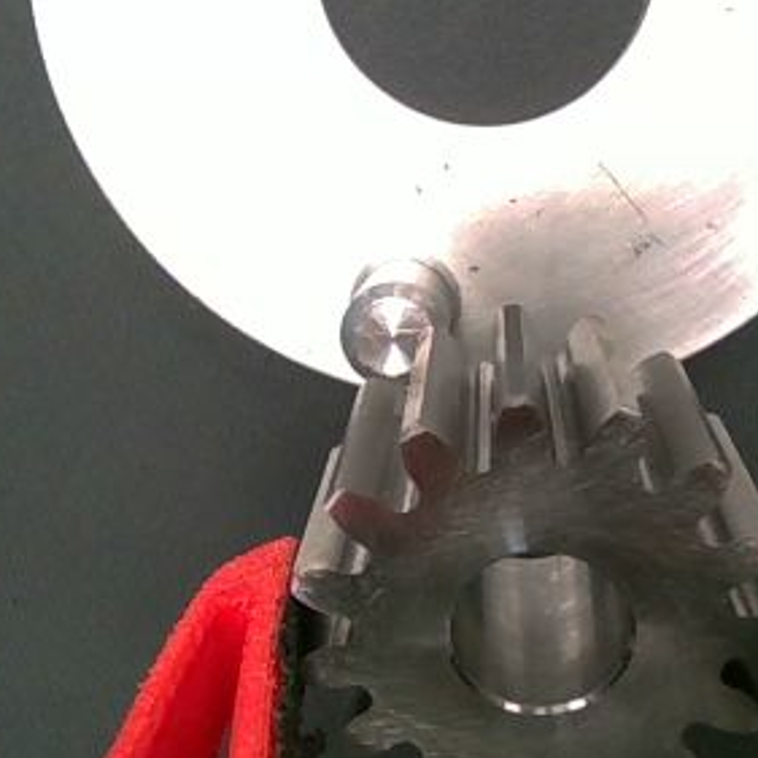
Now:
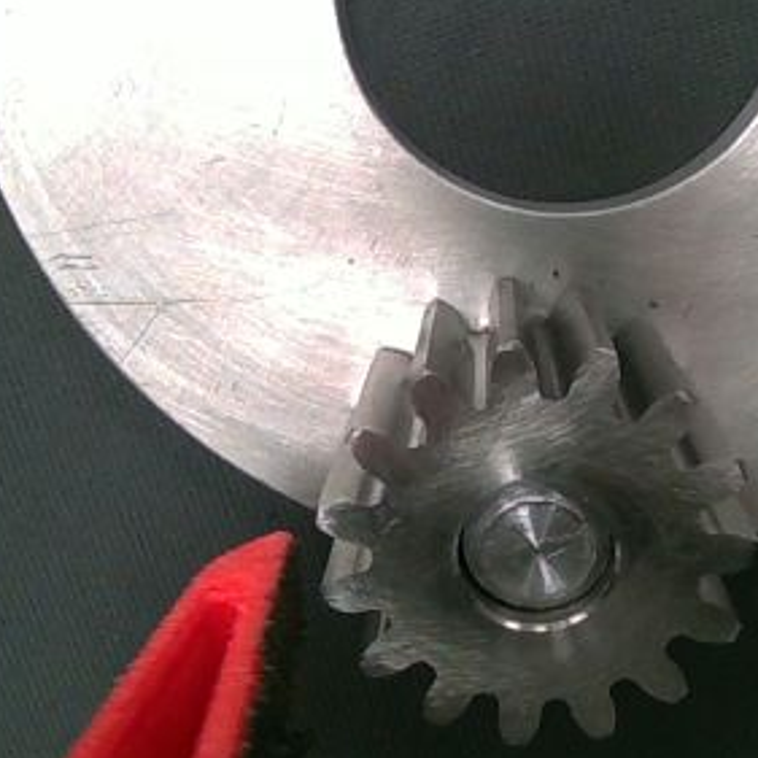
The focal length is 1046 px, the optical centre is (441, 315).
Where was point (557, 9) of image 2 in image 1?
out of view
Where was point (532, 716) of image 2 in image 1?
on the gripper
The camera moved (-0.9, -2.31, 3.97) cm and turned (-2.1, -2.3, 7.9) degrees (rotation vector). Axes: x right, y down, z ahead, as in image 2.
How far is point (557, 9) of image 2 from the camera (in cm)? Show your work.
Same point in image 1: out of view, so can't triangulate
Estimated depth ≈ 11.9 cm
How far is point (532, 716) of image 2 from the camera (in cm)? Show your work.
Same point in image 1: it moves with the camera, so can't triangulate
Estimated depth ≈ 10.0 cm
